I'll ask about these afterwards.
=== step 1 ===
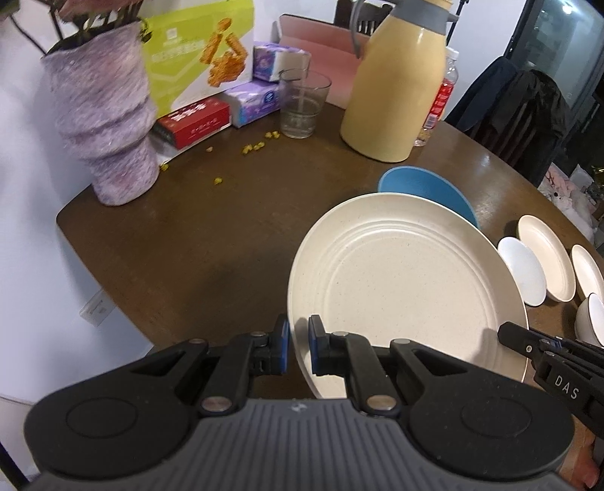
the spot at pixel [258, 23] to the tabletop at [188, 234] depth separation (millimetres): 113
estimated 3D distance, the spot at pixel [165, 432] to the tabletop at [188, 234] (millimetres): 312
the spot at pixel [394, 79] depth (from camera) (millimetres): 344
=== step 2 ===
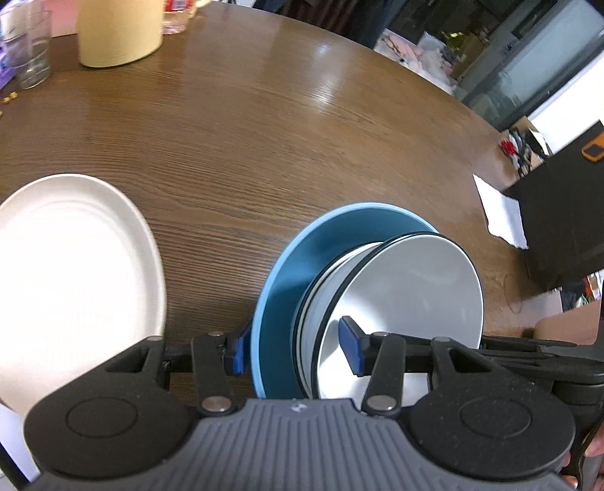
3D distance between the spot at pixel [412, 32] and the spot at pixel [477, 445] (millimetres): 4269
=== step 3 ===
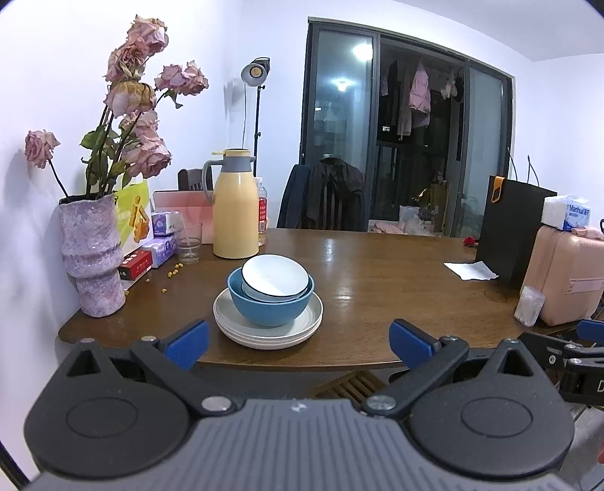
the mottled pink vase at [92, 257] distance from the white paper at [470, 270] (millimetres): 1023
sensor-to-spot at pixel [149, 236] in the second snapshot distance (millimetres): 184
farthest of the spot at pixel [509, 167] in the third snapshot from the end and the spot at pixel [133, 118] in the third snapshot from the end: spot at pixel [509, 167] in the third snapshot from the end
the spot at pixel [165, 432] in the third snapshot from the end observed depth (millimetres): 45
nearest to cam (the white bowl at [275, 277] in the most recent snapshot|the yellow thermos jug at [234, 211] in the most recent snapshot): white bowl
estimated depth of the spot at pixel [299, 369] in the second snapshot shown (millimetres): 127
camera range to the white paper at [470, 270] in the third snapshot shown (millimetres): 812
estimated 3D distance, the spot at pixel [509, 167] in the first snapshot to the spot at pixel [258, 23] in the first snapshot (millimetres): 717
